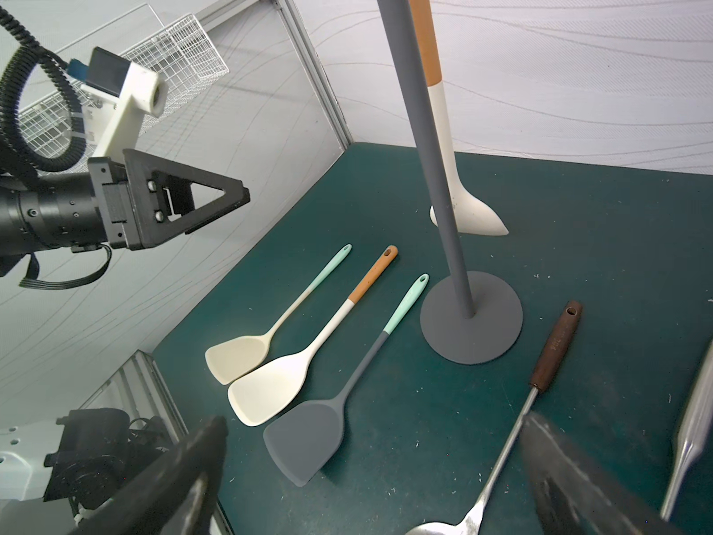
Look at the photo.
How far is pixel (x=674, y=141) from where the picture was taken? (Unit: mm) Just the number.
426
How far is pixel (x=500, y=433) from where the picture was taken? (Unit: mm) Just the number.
331
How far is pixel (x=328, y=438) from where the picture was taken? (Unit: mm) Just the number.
394
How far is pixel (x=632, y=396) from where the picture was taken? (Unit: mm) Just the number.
303
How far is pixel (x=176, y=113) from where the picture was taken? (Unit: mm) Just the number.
617
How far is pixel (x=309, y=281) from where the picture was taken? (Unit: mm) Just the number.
609
